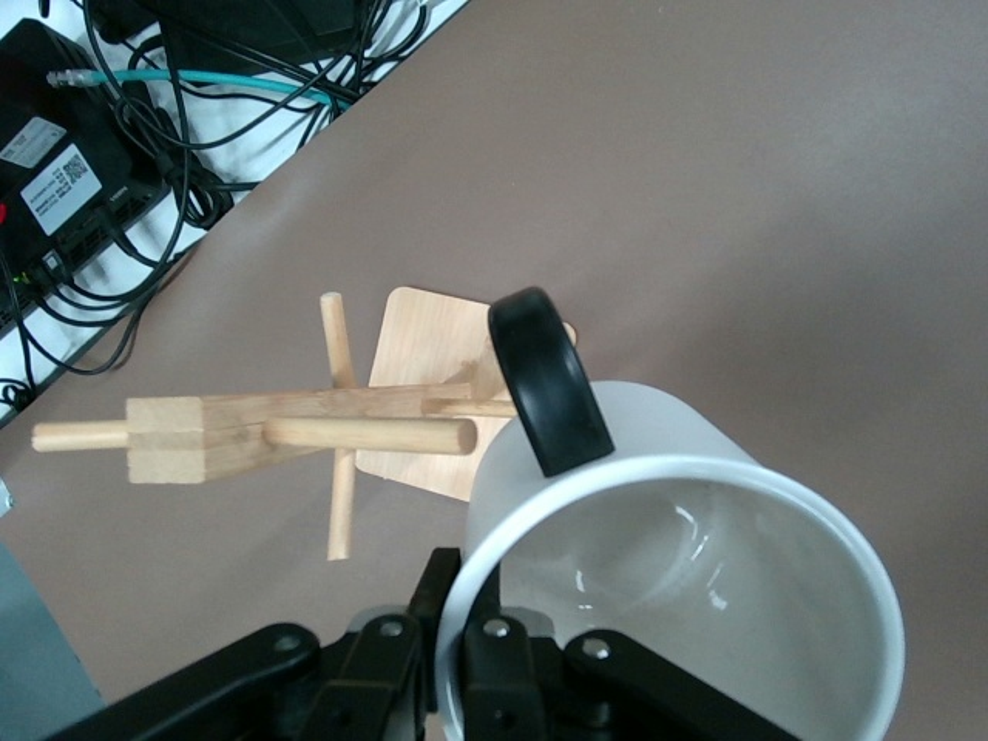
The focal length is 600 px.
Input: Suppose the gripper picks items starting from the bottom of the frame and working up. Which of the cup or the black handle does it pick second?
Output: the black handle
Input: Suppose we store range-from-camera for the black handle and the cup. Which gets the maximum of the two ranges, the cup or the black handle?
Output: the cup
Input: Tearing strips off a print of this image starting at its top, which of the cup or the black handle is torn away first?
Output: the black handle
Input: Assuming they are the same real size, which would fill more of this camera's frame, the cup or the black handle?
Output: the black handle
